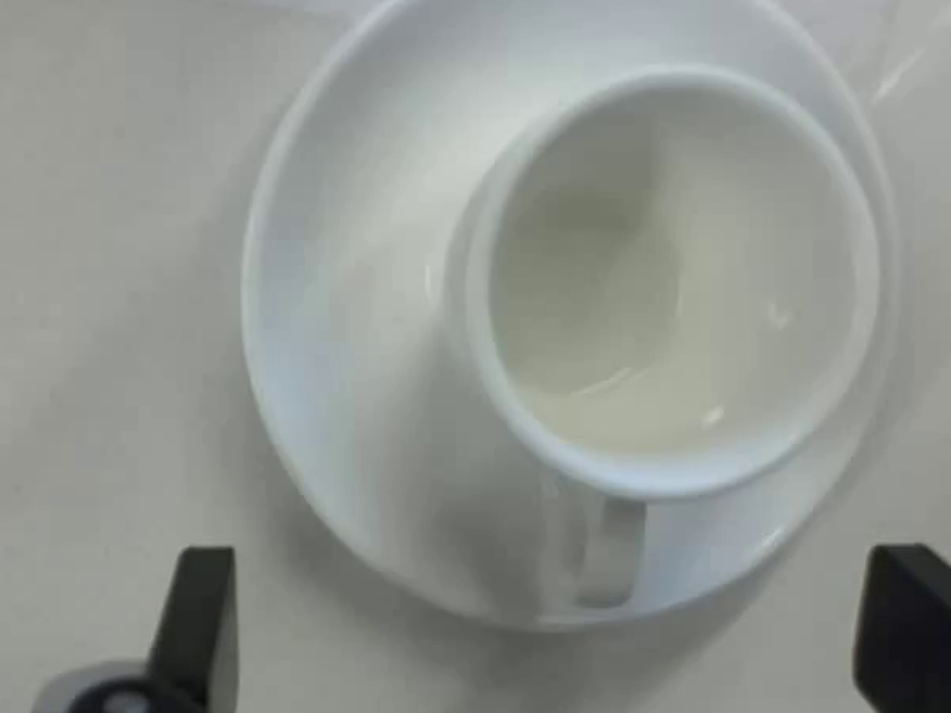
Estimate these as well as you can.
the white espresso cup est. width:
0.063 metres.
measured distance the saucer at (544,15) to the white espresso cup at (665,250):
0.047 metres.
